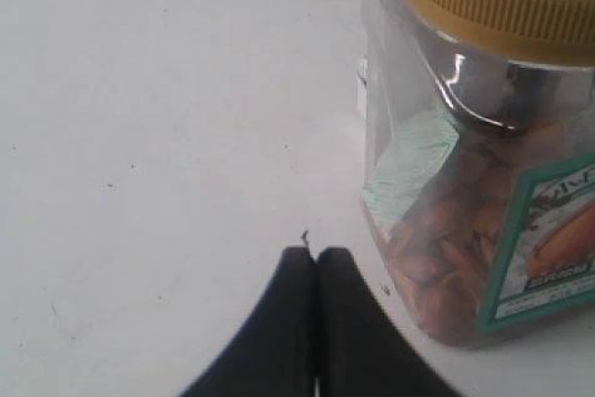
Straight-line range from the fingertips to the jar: 8 centimetres.
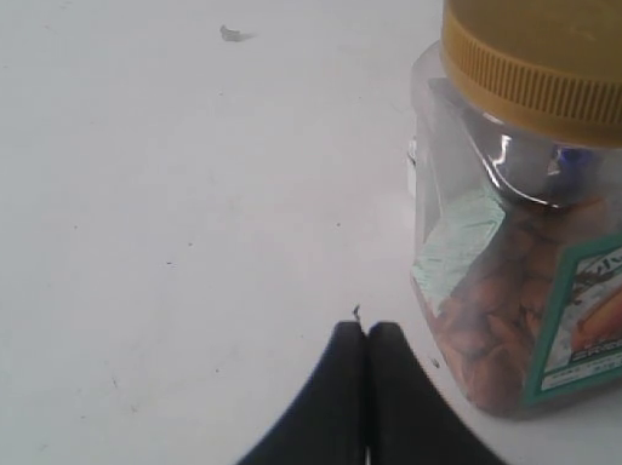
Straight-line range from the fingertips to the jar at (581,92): 8 centimetres.
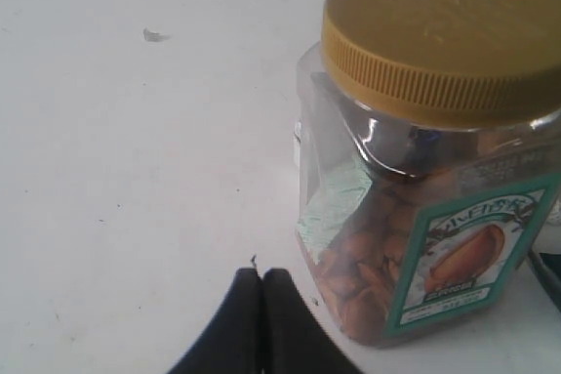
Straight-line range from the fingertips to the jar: 8 centimetres.
